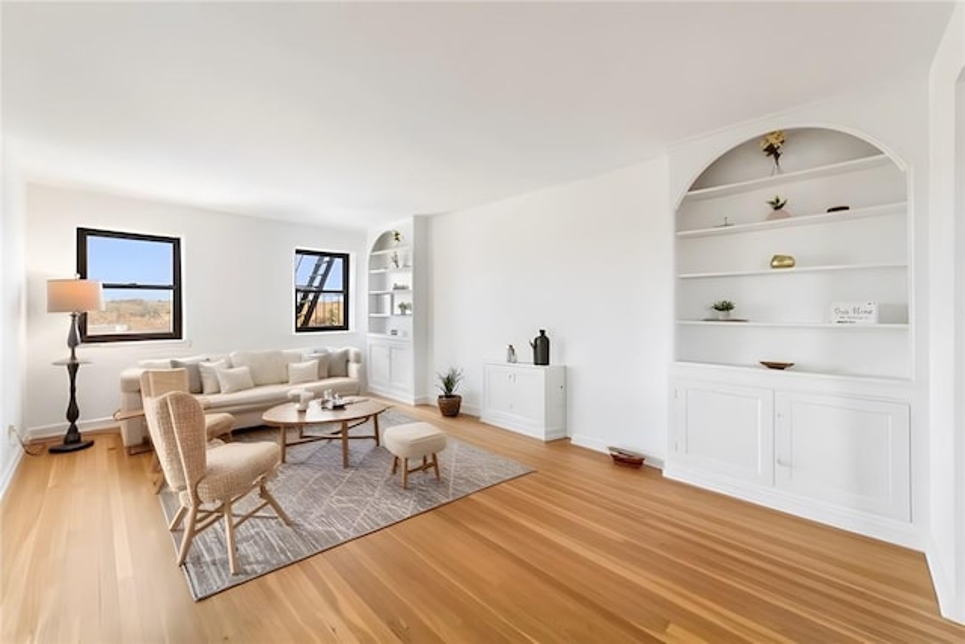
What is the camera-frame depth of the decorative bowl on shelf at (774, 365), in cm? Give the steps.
Edges: (759, 363), (794, 365)
True span parallel to the image plane ≈ 25.1 cm
Span in the image = √((794 − 759)² + (365 − 363)²) = 35 px
Focal length ≈ 420 px
Depth = focal length × true span ÷ span in the image = 420 × 25.1 ÷ 35 = 301.2 cm
